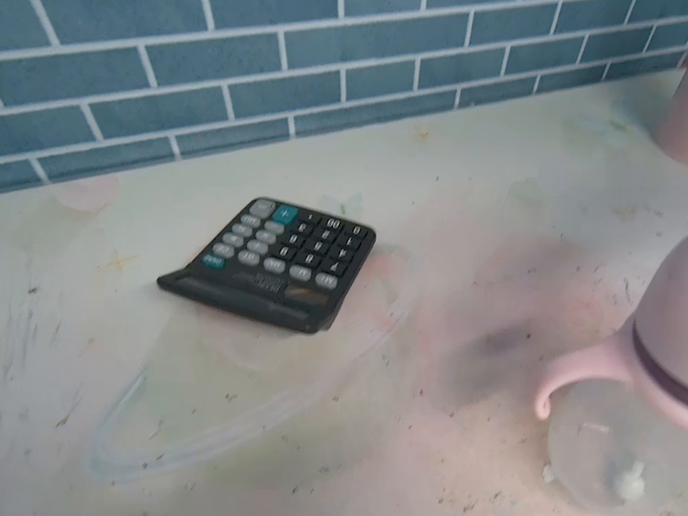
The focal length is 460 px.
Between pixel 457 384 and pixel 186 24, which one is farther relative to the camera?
pixel 186 24

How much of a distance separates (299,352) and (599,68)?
1.937 ft

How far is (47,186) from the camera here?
0.47m

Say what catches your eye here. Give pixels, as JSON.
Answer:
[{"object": "pink looped-handle ring", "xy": [567, 376]}]

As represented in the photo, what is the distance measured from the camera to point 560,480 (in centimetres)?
25.2

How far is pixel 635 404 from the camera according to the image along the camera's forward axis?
8.07 inches

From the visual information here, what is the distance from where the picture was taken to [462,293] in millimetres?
369

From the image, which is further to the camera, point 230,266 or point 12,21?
point 12,21

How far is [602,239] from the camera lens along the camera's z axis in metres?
0.41

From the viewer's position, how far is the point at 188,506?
270mm

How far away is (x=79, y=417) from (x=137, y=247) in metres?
0.15

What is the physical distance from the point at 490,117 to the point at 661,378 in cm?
43.1

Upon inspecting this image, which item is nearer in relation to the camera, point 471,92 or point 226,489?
point 226,489

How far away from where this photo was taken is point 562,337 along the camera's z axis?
1.102ft

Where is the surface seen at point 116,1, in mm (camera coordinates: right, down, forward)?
(-180, -192, 435)

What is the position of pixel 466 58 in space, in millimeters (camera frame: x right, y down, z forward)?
(151, -222, 566)

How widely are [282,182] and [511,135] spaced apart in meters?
0.27

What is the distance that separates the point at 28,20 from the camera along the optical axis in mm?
424
